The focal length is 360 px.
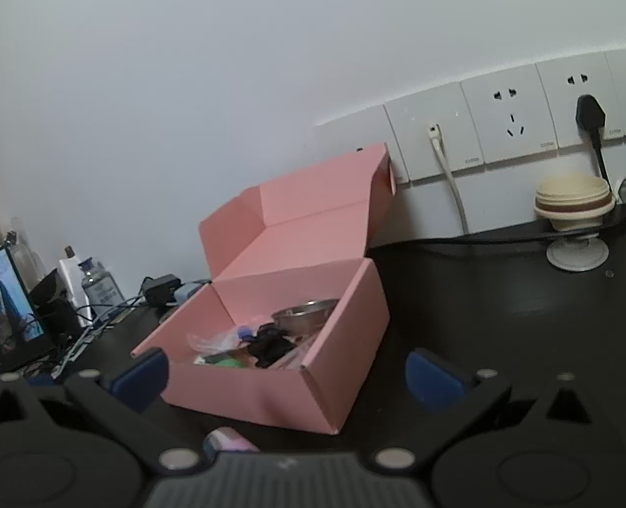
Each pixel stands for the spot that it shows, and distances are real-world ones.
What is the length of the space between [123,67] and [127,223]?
28.8 centimetres

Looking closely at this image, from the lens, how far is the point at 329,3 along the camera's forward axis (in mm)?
337

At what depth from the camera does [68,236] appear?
73.0cm

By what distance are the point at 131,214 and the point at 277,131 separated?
13.45 inches

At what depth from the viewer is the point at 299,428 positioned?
0.21 m

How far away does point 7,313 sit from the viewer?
0.56m

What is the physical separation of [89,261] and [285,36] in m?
0.60

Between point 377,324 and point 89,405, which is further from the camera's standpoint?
point 377,324

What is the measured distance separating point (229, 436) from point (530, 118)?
1.263 ft

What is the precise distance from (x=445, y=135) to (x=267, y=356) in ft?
0.91

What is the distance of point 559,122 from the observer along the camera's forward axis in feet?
0.96

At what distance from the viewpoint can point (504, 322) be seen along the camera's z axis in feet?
0.76

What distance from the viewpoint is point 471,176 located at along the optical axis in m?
0.36

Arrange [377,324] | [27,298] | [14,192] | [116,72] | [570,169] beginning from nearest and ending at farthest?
1. [377,324]
2. [570,169]
3. [116,72]
4. [27,298]
5. [14,192]

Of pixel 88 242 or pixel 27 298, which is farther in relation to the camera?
pixel 88 242

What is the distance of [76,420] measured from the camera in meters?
0.07

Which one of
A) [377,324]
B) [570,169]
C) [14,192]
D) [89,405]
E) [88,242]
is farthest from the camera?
[14,192]

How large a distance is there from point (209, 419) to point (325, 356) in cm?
12.4

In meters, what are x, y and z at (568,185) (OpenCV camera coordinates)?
(0.250, -0.068, 0.289)

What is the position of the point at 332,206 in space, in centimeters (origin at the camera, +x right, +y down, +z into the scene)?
(2.1, -5.2, 39.6)

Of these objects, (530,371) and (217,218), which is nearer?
(530,371)

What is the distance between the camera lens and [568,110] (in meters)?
0.28

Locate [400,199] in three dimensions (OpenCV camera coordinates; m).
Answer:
(0.101, -0.062, 0.409)
